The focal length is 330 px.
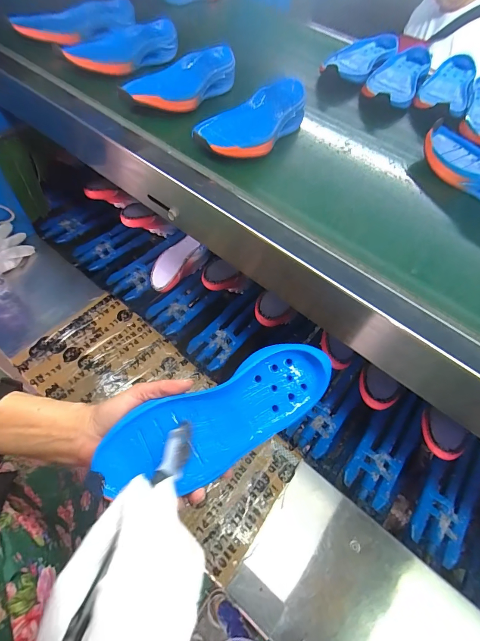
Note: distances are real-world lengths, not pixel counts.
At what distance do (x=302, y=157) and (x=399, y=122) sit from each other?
0.238 metres

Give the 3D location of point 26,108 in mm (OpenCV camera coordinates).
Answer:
(-349, -347, 534)

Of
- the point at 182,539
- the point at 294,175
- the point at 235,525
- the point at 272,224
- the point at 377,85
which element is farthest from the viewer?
the point at 377,85

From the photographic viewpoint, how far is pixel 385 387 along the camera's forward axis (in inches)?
24.02

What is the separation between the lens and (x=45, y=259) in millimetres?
816

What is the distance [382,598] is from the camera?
51.3cm

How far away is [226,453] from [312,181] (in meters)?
0.374

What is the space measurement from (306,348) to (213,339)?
44.6 centimetres

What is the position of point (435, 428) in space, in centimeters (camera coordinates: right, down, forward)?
(35.4, 19.6, 59.1)

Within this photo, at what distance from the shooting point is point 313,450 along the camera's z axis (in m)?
0.655

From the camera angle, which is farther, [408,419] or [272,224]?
[408,419]

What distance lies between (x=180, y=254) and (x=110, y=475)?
60.2 cm

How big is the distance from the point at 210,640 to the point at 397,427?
49.4 cm

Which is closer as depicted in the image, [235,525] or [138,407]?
[138,407]

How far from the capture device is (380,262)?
0.383 metres

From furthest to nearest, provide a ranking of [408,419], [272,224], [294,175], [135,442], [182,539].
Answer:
1. [408,419]
2. [294,175]
3. [272,224]
4. [135,442]
5. [182,539]

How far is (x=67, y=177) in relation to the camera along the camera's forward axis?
34.00 inches

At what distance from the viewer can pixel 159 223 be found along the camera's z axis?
834 millimetres

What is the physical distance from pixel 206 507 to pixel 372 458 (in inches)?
13.53

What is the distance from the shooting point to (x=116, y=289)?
0.827 m

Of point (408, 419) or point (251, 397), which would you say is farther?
point (408, 419)

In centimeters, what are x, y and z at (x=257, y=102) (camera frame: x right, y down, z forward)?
(2.5, -32.6, 48.8)

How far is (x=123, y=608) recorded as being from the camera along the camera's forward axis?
0.186 m
